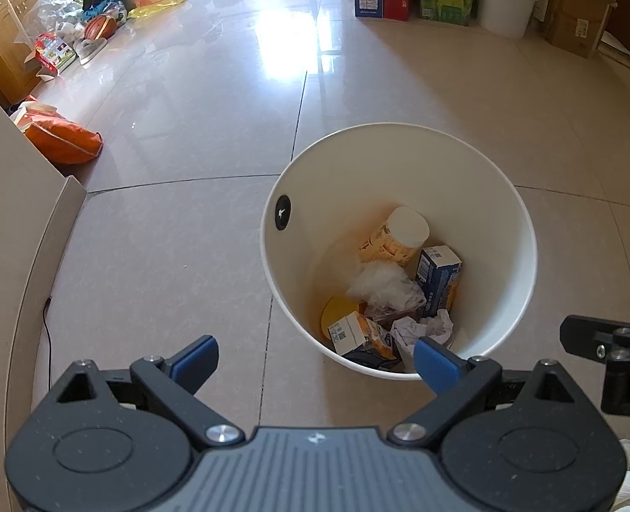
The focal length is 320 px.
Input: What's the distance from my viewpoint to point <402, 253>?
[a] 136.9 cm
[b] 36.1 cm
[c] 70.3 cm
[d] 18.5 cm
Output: [b] 36.1 cm
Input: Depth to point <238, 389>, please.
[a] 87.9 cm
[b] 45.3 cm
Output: [b] 45.3 cm
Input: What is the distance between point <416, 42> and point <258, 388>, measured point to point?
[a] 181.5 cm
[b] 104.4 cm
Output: [b] 104.4 cm
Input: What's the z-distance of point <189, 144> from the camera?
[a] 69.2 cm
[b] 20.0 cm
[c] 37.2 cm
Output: [a] 69.2 cm
